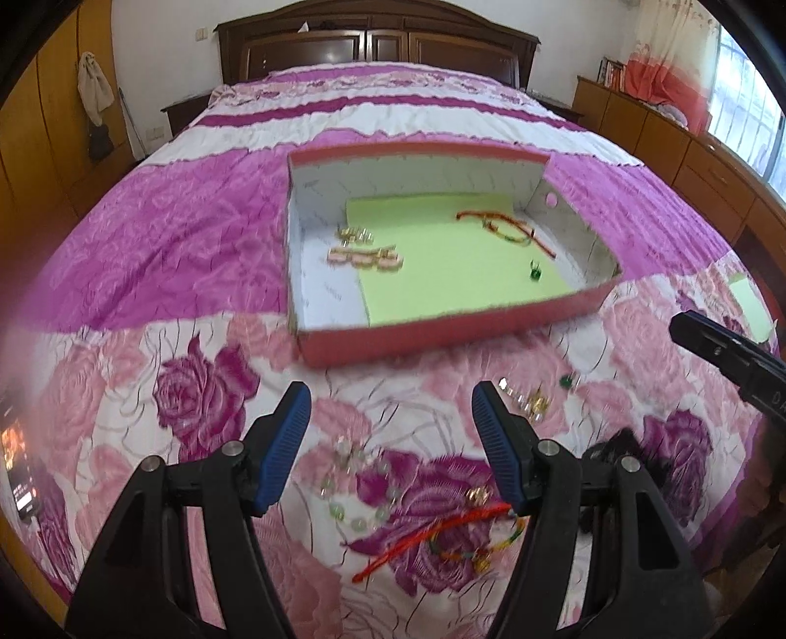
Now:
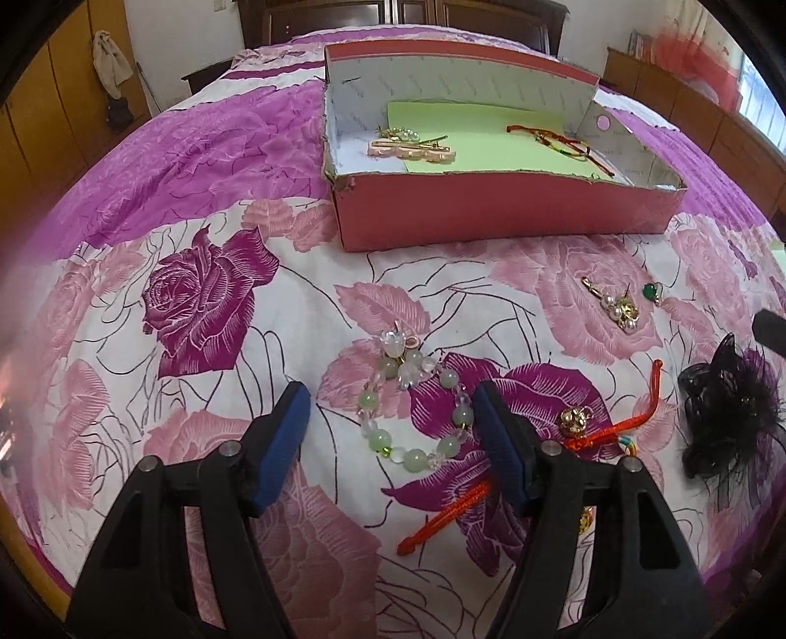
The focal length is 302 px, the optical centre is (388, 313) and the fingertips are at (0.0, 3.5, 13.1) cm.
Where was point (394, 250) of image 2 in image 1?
[346, 366]
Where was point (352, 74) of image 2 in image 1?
[313, 177]
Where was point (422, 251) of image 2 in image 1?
[368, 367]
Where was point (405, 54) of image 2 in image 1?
[360, 157]
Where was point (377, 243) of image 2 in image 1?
[333, 364]
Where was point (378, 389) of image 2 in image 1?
[334, 476]
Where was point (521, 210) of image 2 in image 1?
[446, 335]
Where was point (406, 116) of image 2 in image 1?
[362, 214]
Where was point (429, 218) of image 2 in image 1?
[371, 349]
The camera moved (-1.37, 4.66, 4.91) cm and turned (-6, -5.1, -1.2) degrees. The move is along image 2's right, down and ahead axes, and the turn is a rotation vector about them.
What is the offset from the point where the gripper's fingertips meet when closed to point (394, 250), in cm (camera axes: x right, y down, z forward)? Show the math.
Match in image 1: (346, 366)
Lens distortion: small
Corrected for the turn = (346, 366) rotated by (6, 5.1, 1.2) degrees = (373, 333)
Shift in y = 333 - 250 = 83 px
Pixels from centre = 333 - 313 = 20 px
Depth = (focal length × move down - pixels from centre × move ahead) / shift = (302 × 4.66 - 20 × 4.91) / 83 = (1407.32 - 98.2) / 83 = 1309.12 / 83 = 15.8 cm
Right of the camera = (x - centre x) × depth / focal length = (394 - 388) × 15.8 / 302 = 0.3 cm
Down from the camera = (y - centre y) × depth / focal length = (250 - 313) × 15.8 / 302 = -3.3 cm
From the fingertips = (right, down, depth) - fingertips = (0.3, -3.3, 15.8) - (0.0, 3.5, 13.1) = (0.3, -6.8, 2.7) cm
Between the fingers? no
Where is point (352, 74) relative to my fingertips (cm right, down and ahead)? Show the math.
Match in image 1: (313, 177)
Lens distortion: too large to triangulate
Depth ≈ 18.7 cm
Right of the camera ≈ -2.9 cm
Down from the camera ≈ -19.4 cm
From the fingertips = (right, down, depth) - fingertips = (-2.9, -19.4, 18.7) - (0.0, 3.5, 13.1) = (-2.9, -22.9, 5.6) cm
Between the fingers? no
